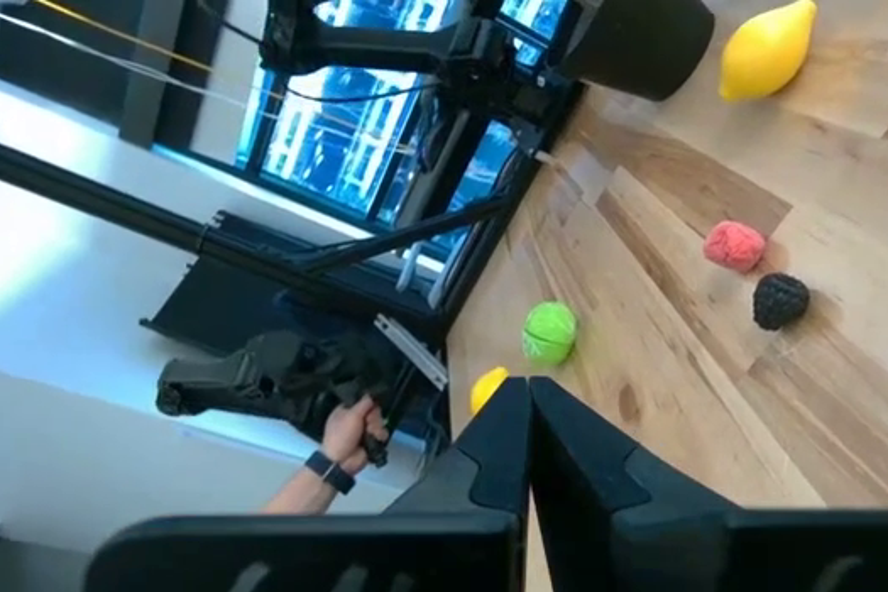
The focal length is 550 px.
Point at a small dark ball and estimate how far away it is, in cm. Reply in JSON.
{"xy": [780, 298], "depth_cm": 25.3}
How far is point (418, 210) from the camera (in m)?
1.286
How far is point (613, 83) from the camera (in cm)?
45.2
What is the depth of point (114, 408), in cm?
197.7
